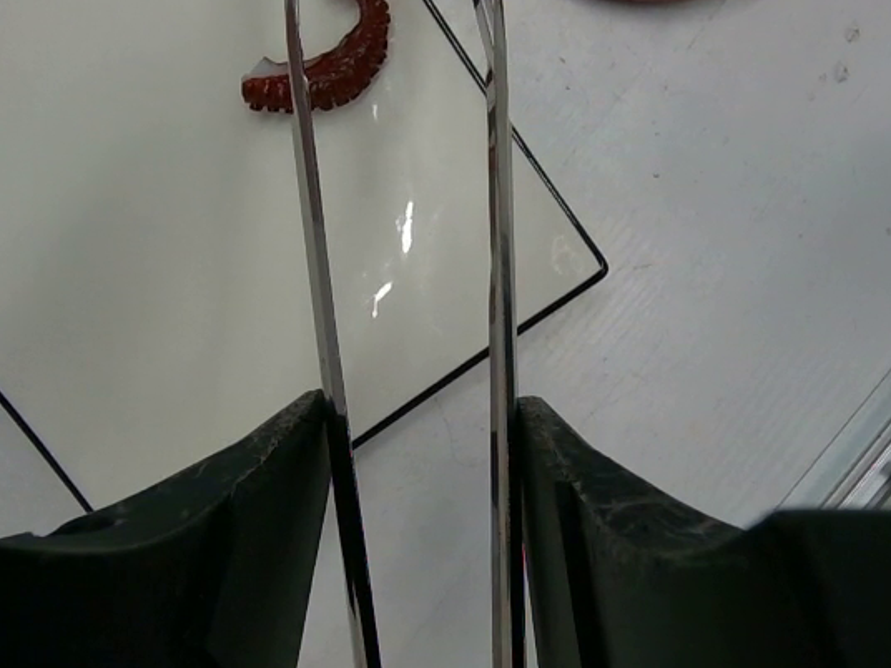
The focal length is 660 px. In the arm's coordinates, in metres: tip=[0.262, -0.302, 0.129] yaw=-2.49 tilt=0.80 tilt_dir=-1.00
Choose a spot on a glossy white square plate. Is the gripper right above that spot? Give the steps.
Glossy white square plate: at (117, 273)
Where the gripper would land: (412, 356)
Gap right in the image ≈ -0.111 m
Gap up in the image ≈ 0.032 m
Image right, in the arm's axes = (cos(yaw), sin(yaw)) = (cos(-2.49), sin(-2.49)) = (-0.795, -0.606)
Image up, in the arm's axes = (-sin(yaw), cos(yaw)) = (0.606, -0.795)
Move = gap right · image right + gap up · image up = -0.111 · (-0.795, -0.606) + 0.032 · (0.606, -0.795) = (0.108, 0.042) m
New position = tip + move = (0.262, -0.302) + (0.108, 0.042) = (0.370, -0.260) m
Length of the move = √(0.108² + 0.042²) = 0.116 m
Lined up (within 0.02 m)? 0.116 ≥ 0.02, so no
